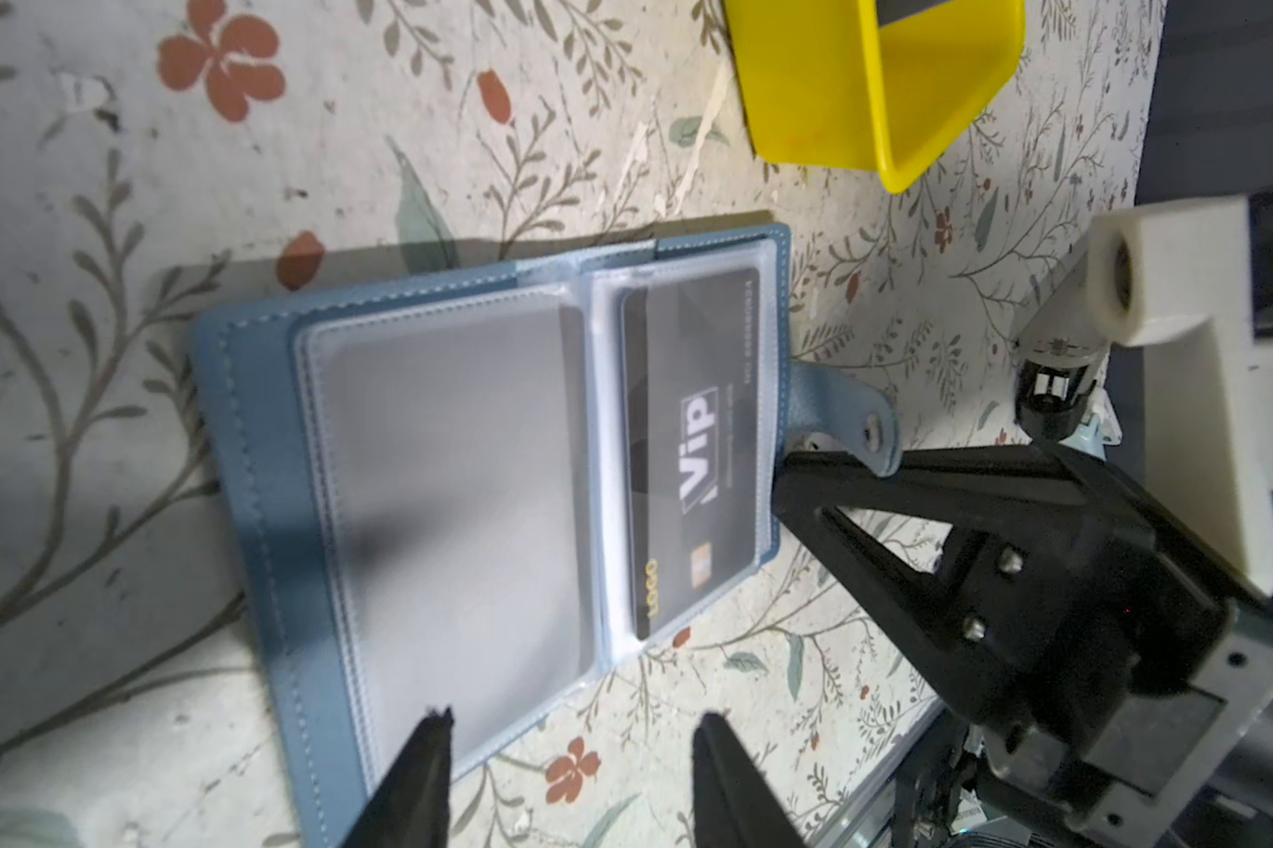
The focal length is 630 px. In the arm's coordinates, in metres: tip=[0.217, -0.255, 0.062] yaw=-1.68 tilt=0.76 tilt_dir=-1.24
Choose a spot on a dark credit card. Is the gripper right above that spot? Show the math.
Dark credit card: pixel (689, 322)
Spot straight below the gripper: (438, 640)
Offset right in the image ~ 0.072 m
Offset up in the image ~ 0.056 m
Image right, in the arm's axes = (cos(yaw), sin(yaw)) = (cos(-1.68), sin(-1.68)) = (-0.109, -0.994)
Image up, in the arm's axes = (-sin(yaw), cos(yaw)) = (0.994, -0.109)
Move = offset right * image right + offset up * image up = 0.072 * (-0.109, -0.994) + 0.056 * (0.994, -0.109) = (0.048, -0.078) m
Goal = tip + move = (0.217, -0.255) + (0.048, -0.078) = (0.265, -0.333) m
Distance to move = sqrt(0.048**2 + (-0.078)**2) = 0.092 m
Lined up (within 0.02 m)? 0.092 >= 0.02, so no
